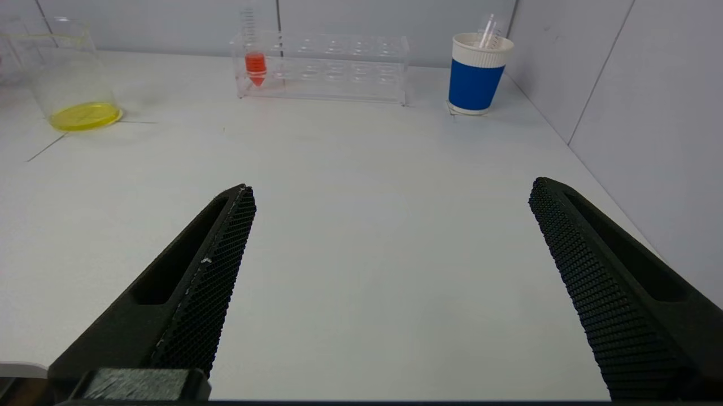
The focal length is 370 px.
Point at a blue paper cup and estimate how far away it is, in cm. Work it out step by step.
Location: (478, 64)
Opposite edges: (477, 114), (482, 49)
Apparent size = √((482 − 477)² + (114 − 49)²) = 65 px
Actual size ≈ 8.7 cm
Depth = focal length × actual size / apparent size = 370 × 8.7 / 65 = 49.5 cm
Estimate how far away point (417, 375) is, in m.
0.217
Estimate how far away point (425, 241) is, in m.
0.307
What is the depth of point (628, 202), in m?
0.347
